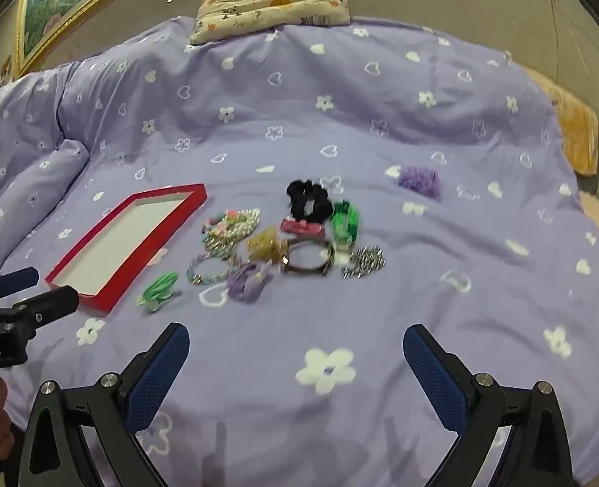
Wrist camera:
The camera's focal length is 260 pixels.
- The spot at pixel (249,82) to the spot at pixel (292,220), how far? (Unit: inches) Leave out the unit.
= 18.2
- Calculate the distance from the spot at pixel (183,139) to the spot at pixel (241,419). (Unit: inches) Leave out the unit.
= 25.8
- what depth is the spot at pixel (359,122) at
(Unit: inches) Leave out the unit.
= 21.0
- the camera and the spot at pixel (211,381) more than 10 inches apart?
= No.
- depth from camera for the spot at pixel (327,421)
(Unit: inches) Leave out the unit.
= 5.1
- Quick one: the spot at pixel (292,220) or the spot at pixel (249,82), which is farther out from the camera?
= spot at pixel (249,82)
